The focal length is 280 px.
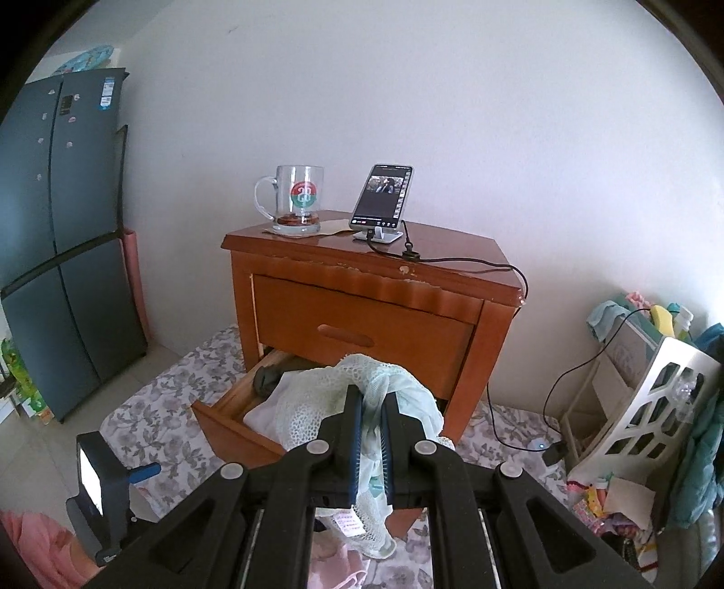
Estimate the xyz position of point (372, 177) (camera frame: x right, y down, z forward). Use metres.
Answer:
(0.010, -0.251, 0.446)

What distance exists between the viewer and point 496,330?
358mm

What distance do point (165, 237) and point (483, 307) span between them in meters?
1.421

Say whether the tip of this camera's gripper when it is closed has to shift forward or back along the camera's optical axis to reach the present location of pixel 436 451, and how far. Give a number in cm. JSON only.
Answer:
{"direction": "back", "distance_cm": 5.5}

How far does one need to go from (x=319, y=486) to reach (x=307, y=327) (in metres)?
0.426

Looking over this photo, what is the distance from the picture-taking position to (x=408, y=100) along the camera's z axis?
1.849 feet

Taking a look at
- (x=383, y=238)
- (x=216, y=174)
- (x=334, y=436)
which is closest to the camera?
(x=334, y=436)

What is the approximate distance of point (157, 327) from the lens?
4.788 feet

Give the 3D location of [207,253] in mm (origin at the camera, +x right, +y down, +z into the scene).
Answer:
(-676, -279, 1018)

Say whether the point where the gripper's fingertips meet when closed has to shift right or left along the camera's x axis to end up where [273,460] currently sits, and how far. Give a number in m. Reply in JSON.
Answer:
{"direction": "left", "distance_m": 0.135}

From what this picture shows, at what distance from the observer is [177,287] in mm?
1192

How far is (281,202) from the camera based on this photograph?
0.413 meters

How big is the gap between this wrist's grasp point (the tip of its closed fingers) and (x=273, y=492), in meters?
0.077

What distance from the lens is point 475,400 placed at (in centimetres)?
41.9

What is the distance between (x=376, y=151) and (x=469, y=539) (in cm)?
79.5

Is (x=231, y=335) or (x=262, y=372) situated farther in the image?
(x=231, y=335)

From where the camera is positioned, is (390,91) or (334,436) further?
(390,91)

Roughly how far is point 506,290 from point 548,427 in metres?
0.682

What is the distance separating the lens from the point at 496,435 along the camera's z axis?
69.1 cm

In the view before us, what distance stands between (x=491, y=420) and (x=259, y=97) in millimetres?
1282

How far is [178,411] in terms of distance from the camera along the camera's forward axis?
64.4 centimetres

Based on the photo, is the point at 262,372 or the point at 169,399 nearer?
the point at 262,372

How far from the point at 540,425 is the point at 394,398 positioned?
34.26 inches

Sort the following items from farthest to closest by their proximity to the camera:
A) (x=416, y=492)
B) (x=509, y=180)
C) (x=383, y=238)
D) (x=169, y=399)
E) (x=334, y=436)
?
(x=169, y=399) → (x=509, y=180) → (x=383, y=238) → (x=334, y=436) → (x=416, y=492)

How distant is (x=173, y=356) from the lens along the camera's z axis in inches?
57.48

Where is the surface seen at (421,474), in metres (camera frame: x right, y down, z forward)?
(0.016, 0.045, 0.070)

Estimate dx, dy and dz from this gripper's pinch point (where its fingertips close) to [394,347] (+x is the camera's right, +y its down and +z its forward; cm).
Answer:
(4.2, 0.9, 30.8)
